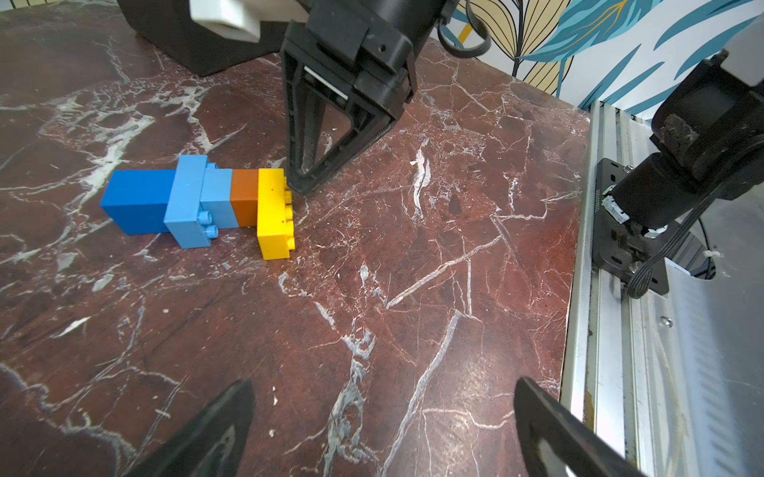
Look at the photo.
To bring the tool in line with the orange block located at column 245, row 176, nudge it left.
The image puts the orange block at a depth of 21 cm.
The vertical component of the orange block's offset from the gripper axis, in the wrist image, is 3 cm up.
